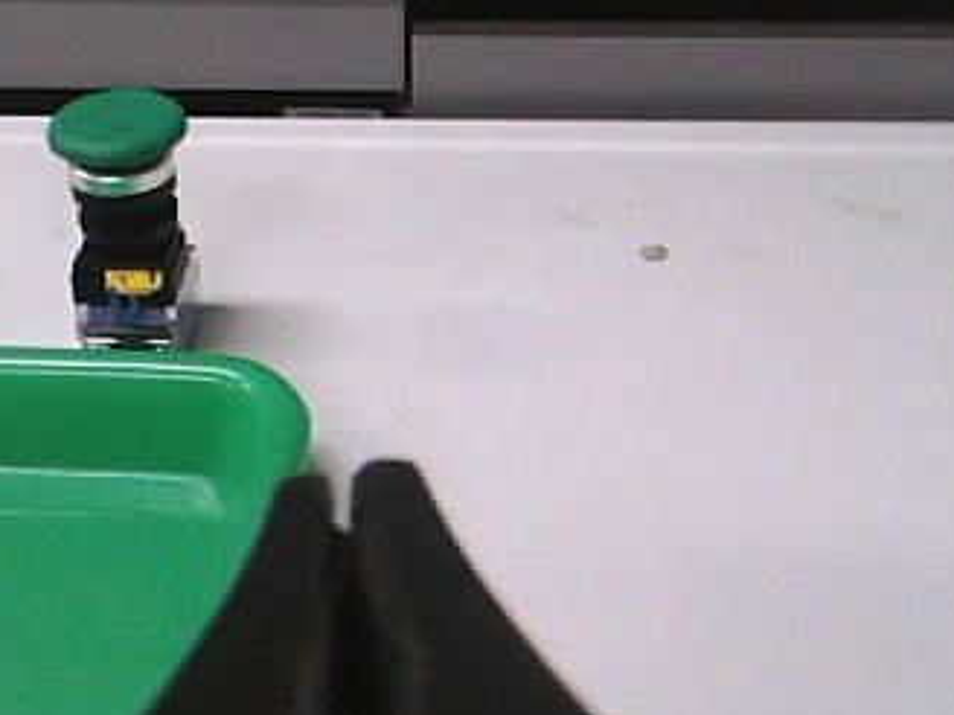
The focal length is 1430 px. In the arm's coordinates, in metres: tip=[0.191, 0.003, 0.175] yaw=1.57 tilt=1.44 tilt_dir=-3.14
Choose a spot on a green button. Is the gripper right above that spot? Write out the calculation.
Green button: pixel (114, 132)
Going straight down, the gripper lands: below the picture
Gap right in the picture ≈ -0.066 m
Gap up in the picture ≈ 0.260 m
Picture right, in the arm's axes = (cos(yaw), sin(yaw)) = (cos(1.57), sin(1.57)) = (0.001, 1.000)
Picture up, in the arm's axes = (-sin(yaw), cos(yaw)) = (-1.000, 0.001)
Move = gap right * picture right + gap up * picture up = -0.066 * (0.001, 1.000) + 0.260 * (-1.000, 0.001) = (-0.260, -0.066) m
Target = tip + move = (0.191, 0.003) + (-0.260, -0.066) = (-0.069, -0.063) m
Length of the move = sqrt((-0.260)^2 + (-0.066)^2) = 0.268 m
Lined up (within 0.02 m)? 0.268 >= 0.02, so no
